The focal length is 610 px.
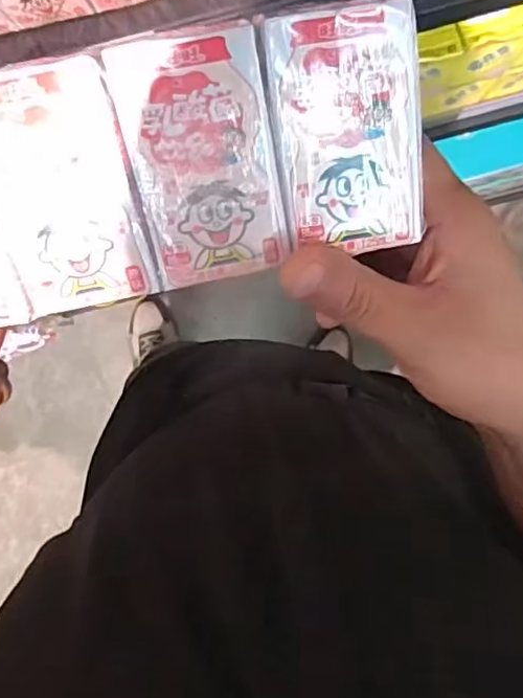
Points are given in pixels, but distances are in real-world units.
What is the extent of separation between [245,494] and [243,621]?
6.6cm

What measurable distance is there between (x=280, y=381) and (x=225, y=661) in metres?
0.219

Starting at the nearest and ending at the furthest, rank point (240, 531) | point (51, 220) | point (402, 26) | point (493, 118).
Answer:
point (402, 26)
point (51, 220)
point (240, 531)
point (493, 118)

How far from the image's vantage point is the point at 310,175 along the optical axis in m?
0.209

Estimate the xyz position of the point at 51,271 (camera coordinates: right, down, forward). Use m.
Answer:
(-0.075, -0.029, 0.221)

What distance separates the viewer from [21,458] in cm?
145.0

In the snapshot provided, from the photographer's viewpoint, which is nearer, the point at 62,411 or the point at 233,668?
the point at 233,668

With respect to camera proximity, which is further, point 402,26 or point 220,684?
point 220,684

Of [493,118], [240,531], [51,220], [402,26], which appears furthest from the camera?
[493,118]

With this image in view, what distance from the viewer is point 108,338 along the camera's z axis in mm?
1422

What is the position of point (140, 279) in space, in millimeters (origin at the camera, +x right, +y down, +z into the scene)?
(-44, -26, 226)

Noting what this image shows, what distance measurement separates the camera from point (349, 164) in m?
0.209

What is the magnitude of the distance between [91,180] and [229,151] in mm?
48

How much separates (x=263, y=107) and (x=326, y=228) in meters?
0.050

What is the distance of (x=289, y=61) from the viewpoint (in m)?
0.188

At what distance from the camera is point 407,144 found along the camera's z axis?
20.5 cm

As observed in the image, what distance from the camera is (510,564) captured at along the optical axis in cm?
27.9

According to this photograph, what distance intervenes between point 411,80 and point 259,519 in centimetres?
19.1

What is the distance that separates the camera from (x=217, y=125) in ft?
0.647

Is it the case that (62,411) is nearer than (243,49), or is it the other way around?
(243,49)

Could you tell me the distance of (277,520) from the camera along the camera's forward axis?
280mm

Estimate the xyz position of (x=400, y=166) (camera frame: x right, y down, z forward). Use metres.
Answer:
(0.049, -0.065, 0.209)

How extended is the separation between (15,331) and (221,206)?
944 mm
